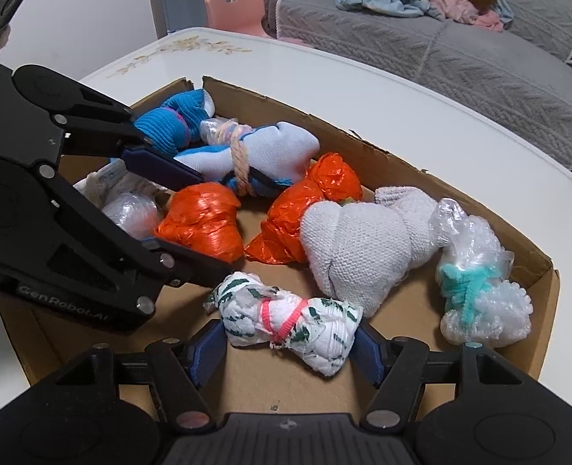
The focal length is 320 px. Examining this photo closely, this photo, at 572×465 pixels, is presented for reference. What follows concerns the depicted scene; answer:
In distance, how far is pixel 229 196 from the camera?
17.3 cm

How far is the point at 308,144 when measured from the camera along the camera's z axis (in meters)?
0.189

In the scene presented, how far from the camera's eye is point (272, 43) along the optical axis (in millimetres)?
387

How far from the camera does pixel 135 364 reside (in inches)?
3.16

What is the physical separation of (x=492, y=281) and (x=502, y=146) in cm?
20.7

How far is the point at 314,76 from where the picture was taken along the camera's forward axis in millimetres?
324

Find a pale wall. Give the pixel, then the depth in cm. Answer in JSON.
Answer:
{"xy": [86, 21], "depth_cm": 75.9}

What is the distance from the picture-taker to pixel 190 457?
0.044 metres

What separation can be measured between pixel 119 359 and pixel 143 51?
1.586ft

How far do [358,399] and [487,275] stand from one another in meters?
0.084

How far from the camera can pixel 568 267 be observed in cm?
18.0

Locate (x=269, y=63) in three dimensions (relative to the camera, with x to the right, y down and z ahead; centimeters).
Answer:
(-2.0, -20.1, 34.7)

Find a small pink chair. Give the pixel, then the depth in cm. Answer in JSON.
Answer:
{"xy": [234, 4], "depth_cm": 76.8}

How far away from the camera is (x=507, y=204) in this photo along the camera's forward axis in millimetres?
215

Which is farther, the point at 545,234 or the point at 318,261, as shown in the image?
the point at 545,234

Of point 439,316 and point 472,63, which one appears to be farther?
point 472,63

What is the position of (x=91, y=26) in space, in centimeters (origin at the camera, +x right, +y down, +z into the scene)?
(-65.7, -71.5, 78.6)

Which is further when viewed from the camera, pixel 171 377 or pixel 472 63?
pixel 472 63

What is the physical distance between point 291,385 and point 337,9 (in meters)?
0.954
